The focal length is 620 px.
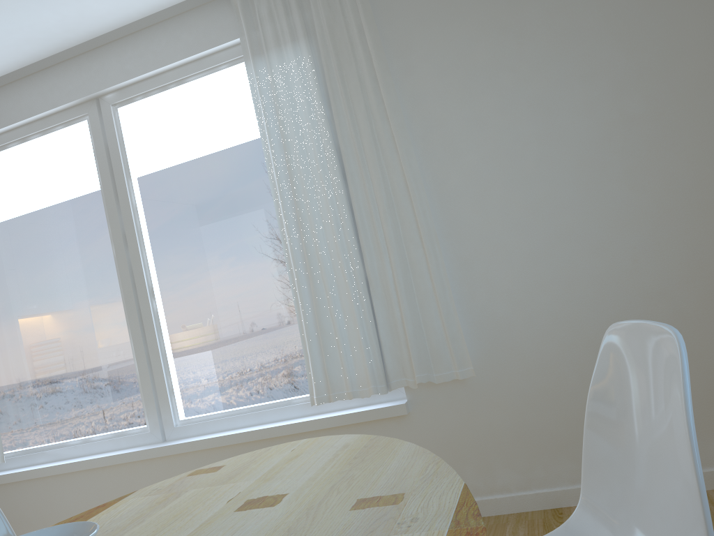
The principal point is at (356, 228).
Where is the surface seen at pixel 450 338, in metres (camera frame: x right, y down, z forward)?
(0.41, 0.48, 2.69)

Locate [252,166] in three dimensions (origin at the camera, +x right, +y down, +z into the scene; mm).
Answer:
(-539, -323, 3193)

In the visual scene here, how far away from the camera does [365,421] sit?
2.88 meters

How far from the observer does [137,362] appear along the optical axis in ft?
10.9

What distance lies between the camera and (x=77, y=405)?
11.4ft

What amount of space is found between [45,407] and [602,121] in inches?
131

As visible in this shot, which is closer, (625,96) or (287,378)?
(625,96)

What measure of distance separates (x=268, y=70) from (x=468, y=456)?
6.64ft

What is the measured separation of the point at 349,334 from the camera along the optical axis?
280 cm

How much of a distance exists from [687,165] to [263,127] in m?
1.91

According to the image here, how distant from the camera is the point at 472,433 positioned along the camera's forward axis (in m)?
2.74

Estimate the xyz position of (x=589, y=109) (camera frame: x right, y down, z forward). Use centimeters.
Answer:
(99, -51, 263)

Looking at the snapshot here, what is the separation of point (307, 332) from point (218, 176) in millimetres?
980

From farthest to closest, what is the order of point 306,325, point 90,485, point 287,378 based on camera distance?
point 90,485, point 287,378, point 306,325

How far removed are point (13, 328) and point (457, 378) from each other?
2.62 meters

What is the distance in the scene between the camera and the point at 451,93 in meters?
2.80

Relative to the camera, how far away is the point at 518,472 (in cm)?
267

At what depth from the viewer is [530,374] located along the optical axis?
2.67m

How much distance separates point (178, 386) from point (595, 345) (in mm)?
2104

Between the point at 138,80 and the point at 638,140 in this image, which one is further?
the point at 138,80

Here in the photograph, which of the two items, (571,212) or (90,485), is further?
(90,485)

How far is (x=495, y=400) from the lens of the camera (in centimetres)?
271

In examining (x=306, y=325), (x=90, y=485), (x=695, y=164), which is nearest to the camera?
(x=695, y=164)
